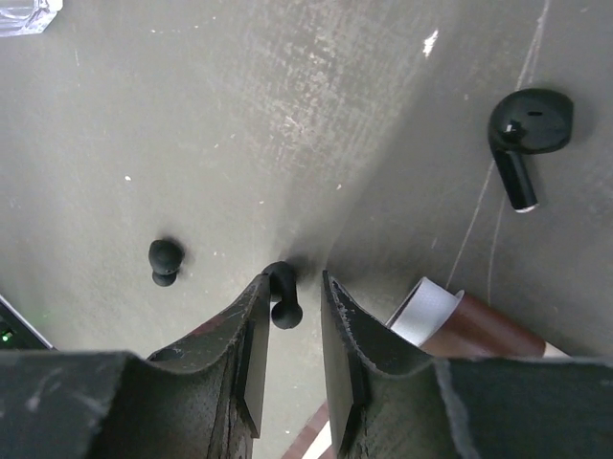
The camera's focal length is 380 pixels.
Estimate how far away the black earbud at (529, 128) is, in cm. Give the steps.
Physical size ≈ 2.4 cm
Endpoints: (503, 183), (548, 90)
Size in pixels = √((548 - 503)² + (183 - 90)²) = 103 px
Depth = focal length × physical size / size in pixels = 380 × 2.4 / 103 = 8.9 cm
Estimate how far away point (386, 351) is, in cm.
7.7
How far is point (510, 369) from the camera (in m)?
0.034
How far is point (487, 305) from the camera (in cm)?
11.5
